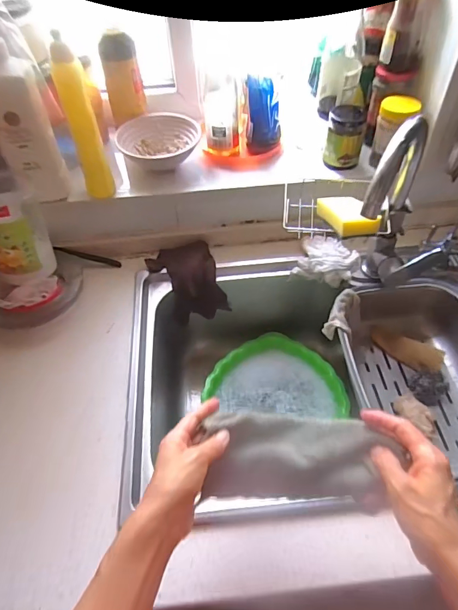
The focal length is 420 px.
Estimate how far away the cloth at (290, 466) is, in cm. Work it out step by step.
Edge pixels: (202, 438), (402, 448)
Actual span: about 21.0 cm
Span in pixels = sqrt((402 - 202)^2 + (448 - 438)^2) = 200 px
Distance from the camera = focal length * actual span / span in pixels = 420 * 21.0 / 200 = 44.1 cm
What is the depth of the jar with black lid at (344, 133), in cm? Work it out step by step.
Edge pixels: (350, 104), (339, 170)
Actual span: about 12.1 cm
Span in pixels = sqrt((350 - 339)^2 + (170 - 104)^2) = 67 px
Distance from the camera = focal length * actual span / span in pixels = 420 * 12.1 / 67 = 75.9 cm
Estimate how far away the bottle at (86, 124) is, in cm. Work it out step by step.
Edge pixels: (55, 29), (104, 198)
Actual span: about 28.6 cm
Span in pixels = sqrt((104 - 55)^2 + (198 - 29)^2) = 176 px
Distance from the camera = focal length * actual span / span in pixels = 420 * 28.6 / 176 = 68.2 cm
